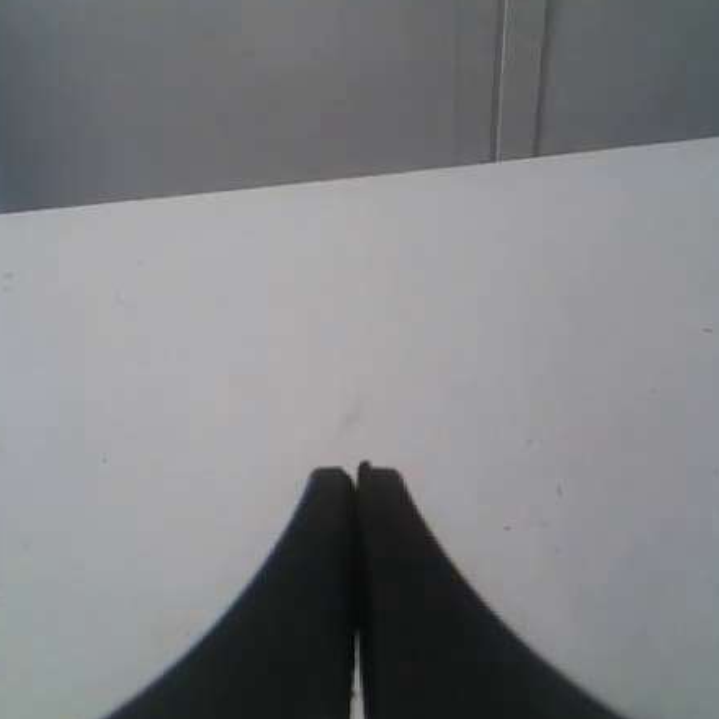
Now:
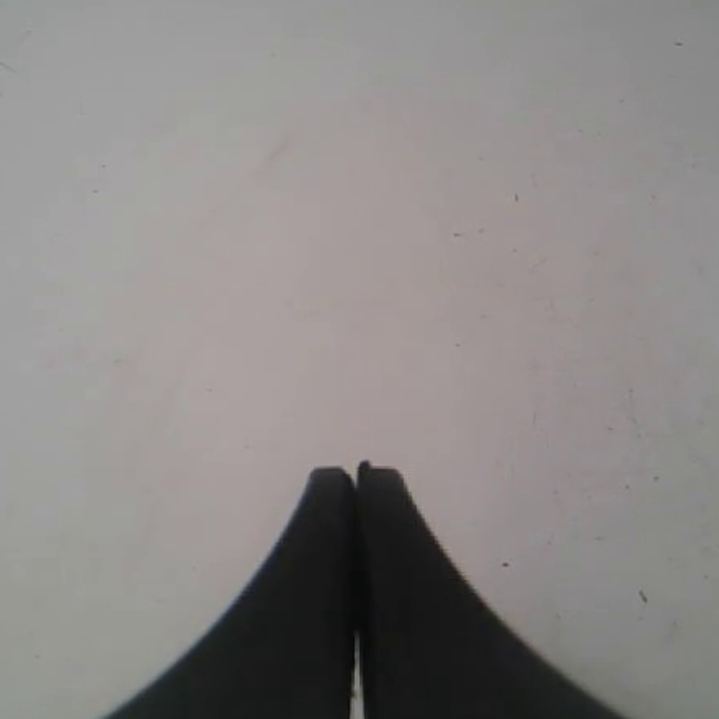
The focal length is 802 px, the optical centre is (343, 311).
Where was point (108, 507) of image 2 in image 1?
out of view
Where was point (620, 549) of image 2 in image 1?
out of view
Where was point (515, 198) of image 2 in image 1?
[555, 496]
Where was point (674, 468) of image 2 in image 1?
out of view
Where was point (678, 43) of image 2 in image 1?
[704, 329]
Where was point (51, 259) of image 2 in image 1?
[157, 530]
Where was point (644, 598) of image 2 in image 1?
out of view
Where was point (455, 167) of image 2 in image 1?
[502, 455]
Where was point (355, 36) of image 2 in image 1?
[417, 295]
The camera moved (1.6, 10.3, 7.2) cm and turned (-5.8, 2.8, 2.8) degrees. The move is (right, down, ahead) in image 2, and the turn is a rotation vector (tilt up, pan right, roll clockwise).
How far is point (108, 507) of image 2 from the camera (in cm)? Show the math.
Match in image 1: out of view, so can't triangulate
Estimated depth ≈ 26.3 cm
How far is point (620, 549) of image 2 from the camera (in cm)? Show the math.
Match in image 1: out of view, so can't triangulate
Estimated depth ≈ 23.8 cm
